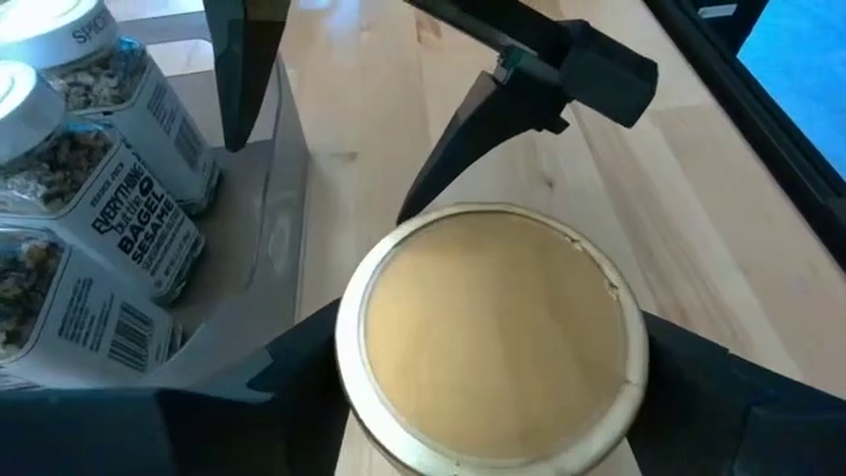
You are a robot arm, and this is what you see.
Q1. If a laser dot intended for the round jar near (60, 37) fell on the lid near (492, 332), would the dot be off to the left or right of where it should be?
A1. right

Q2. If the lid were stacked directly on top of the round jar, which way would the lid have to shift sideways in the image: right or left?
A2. left

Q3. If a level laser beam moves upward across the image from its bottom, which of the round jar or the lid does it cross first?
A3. the lid

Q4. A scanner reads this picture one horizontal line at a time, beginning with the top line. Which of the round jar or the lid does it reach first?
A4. the round jar

